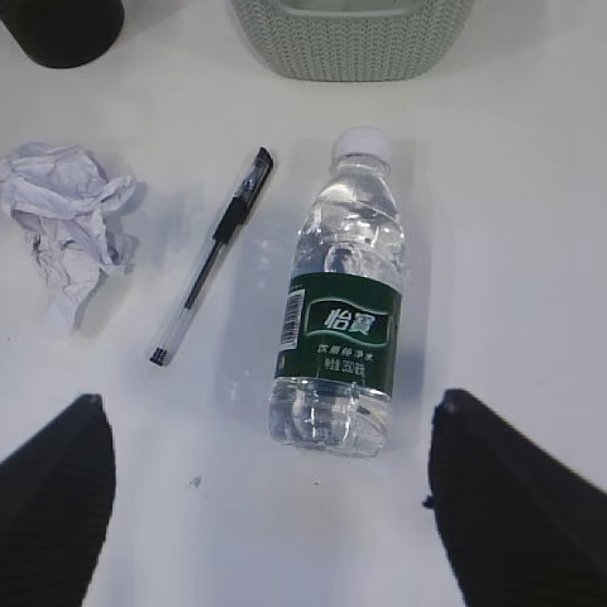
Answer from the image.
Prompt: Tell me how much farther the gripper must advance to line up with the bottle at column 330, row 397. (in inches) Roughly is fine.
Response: Around 5 in to go.

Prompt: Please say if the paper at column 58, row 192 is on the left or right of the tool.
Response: Left.

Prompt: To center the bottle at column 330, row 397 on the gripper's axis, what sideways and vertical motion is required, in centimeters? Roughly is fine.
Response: Go 3 cm to the right and 10 cm down.

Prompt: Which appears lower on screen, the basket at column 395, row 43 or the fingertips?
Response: In the picture, the fingertips appear lower than the basket at column 395, row 43.

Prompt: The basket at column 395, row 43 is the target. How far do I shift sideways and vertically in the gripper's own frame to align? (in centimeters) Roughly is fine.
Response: To line the gripper up with the basket at column 395, row 43 in its own frame, it should move 8 cm to the right and 5 cm up.

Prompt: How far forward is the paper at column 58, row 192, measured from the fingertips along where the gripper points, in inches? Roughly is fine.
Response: About 10 in.

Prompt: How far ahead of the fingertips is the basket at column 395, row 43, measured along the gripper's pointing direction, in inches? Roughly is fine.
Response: The basket at column 395, row 43 is 11 in ahead.

